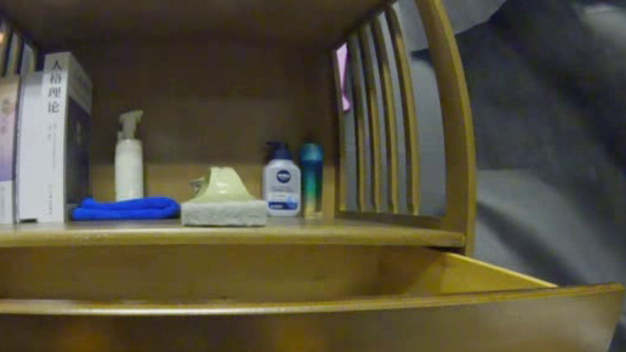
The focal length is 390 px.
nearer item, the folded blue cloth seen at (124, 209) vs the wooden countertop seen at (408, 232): the wooden countertop
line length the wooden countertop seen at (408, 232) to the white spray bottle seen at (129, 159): 42.6 cm
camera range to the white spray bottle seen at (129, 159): 55.7 cm
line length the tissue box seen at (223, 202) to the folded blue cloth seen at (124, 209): 21.9 cm
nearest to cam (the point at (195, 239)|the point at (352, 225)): the point at (195, 239)
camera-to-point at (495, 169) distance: 96.7 cm
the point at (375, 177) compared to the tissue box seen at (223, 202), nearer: the tissue box seen at (223, 202)
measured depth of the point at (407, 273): 39.8 cm
